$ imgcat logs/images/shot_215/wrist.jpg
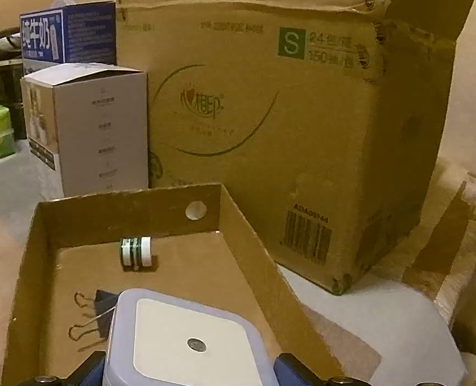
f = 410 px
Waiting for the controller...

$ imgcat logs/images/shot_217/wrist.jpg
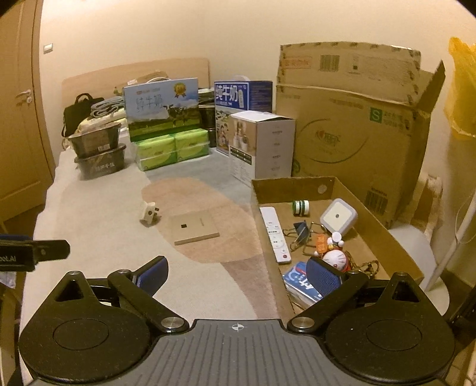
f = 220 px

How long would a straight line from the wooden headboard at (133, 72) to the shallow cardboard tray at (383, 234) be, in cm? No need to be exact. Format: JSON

{"result_cm": 192}

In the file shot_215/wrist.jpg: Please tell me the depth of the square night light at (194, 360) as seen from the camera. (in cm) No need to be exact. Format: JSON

{"result_cm": 12}

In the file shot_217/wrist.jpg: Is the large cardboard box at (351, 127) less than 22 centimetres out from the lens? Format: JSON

{"result": false}

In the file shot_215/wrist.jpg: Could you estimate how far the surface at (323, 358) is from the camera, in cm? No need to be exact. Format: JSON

{"result_cm": 26}

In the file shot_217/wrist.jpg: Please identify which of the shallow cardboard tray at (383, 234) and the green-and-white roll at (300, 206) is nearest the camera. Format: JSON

{"result": "shallow cardboard tray"}

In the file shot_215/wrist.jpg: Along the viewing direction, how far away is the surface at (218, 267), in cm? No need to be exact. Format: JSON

{"result_cm": 43}

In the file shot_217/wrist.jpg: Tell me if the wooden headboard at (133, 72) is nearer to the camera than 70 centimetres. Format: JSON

{"result": false}

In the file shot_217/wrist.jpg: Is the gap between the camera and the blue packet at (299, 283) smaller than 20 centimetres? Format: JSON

{"result": false}

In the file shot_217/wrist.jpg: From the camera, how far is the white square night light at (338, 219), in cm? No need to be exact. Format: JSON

{"result_cm": 40}

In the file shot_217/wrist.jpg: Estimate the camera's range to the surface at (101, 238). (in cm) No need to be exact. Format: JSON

{"result_cm": 41}

